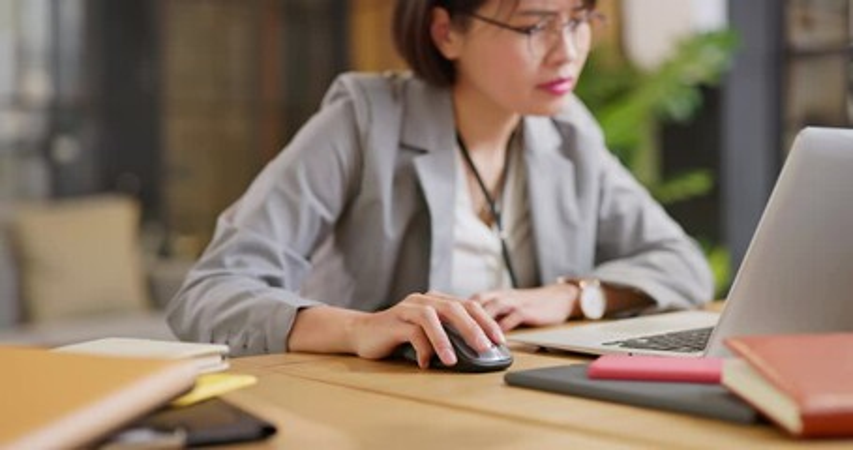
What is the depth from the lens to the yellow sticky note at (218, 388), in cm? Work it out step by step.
Edge pixels: (170, 405), (255, 377)
Actual size across the line of sight ~ 6.9 cm
Apparent size = sqrt((255 - 170)**2 + (405 - 377)**2) = 89 px
Focal length ~ 1160 px
Distance from the camera = focal length * actual size / apparent size = 1160 * 6.9 / 89 = 89.9 cm
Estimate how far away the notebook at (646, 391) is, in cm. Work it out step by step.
Edge pixels: (508, 372), (757, 412)
Actual size across the line of sight ~ 19.7 cm
Apparent size = sqrt((757 - 508)**2 + (412 - 372)**2) = 252 px
Distance from the camera = focal length * actual size / apparent size = 1160 * 19.7 / 252 = 90.7 cm
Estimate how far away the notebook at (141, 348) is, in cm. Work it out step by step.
Edge pixels: (53, 349), (228, 362)
Actual size across the line of sight ~ 15.3 cm
Apparent size = sqrt((228 - 53)**2 + (362 - 349)**2) = 175 px
Distance from the camera = focal length * actual size / apparent size = 1160 * 15.3 / 175 = 101.4 cm
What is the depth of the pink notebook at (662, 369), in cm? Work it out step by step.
Edge pixels: (588, 367), (720, 371)
Actual size across the line of sight ~ 10.9 cm
Apparent size = sqrt((720 - 588)**2 + (371 - 367)**2) = 132 px
Distance from the camera = focal length * actual size / apparent size = 1160 * 10.9 / 132 = 95.8 cm
